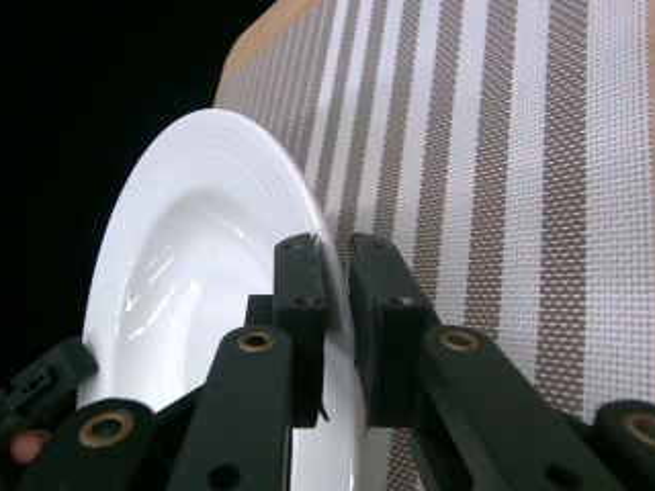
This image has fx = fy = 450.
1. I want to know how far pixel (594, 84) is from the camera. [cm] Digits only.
13.2
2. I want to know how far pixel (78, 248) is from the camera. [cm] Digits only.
89.1
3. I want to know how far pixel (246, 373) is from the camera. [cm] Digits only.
6.0
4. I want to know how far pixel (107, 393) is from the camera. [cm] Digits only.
21.8
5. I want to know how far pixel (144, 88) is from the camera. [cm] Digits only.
91.9
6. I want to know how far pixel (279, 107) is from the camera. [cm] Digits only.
28.5
